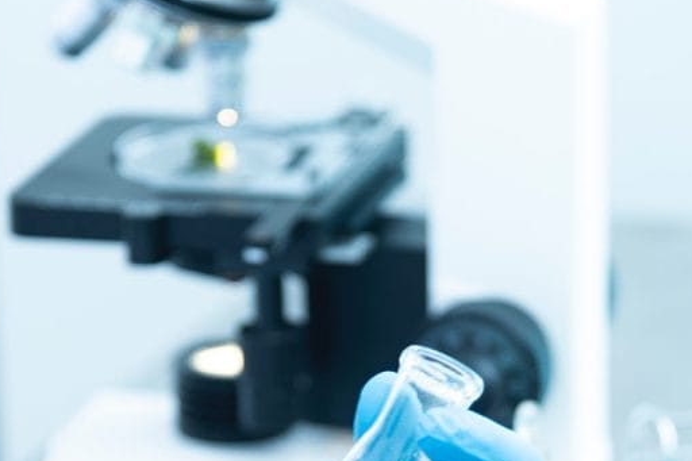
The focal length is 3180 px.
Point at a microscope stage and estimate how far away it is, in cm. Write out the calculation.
Location: (216, 191)
Edge pixels: (12, 202), (402, 179)
Apparent size = sqrt((402 - 12)^2 + (202 - 179)^2) = 391 px
Real size ≈ 17.1 cm
Depth = focal length * real size / apparent size = 3180 * 17.1 / 391 = 139.1 cm
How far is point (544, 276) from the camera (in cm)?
133.1
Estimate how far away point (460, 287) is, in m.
1.339
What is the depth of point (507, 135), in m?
1.317
